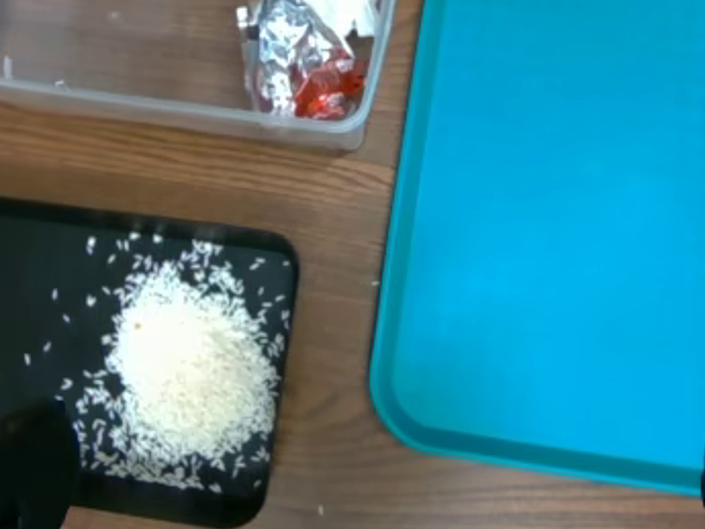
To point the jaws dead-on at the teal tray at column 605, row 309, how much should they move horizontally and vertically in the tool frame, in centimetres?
14.7 cm right and 19.8 cm down
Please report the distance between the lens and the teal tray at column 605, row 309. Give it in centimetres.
roughly 45.8 cm
